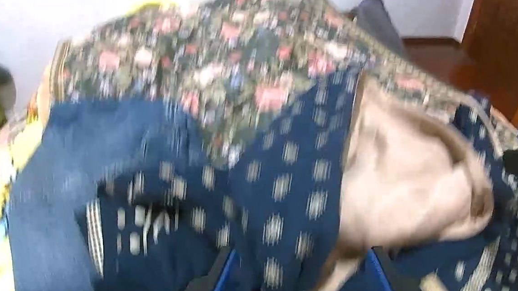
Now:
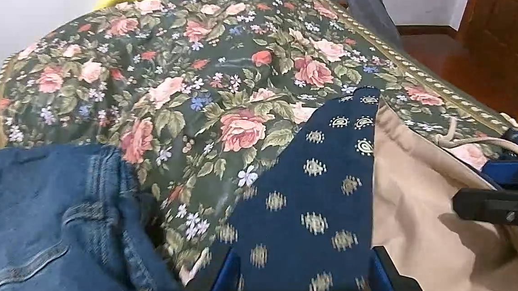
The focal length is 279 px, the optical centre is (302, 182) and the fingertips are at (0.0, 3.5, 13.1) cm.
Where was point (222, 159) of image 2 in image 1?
[256, 118]
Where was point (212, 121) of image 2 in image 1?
[247, 95]
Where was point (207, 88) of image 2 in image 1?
[242, 73]
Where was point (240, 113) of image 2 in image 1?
[269, 88]
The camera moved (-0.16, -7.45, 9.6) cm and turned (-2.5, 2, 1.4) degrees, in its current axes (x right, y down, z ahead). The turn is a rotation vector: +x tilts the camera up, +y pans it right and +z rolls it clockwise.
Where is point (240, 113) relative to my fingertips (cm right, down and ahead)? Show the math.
Match in image 1: (269, 88)
Lens distortion: too large to triangulate
Estimated depth ≈ 26.1 cm
Right of the camera ≈ -6.1 cm
Down from the camera ≈ -6.7 cm
Offset = (right, down, depth) - fingertips = (-6.1, -6.7, 26.1) - (0.0, 3.5, 13.1) = (-6.1, -10.2, 13.0) cm
Would closing now pinch that exact spot? no
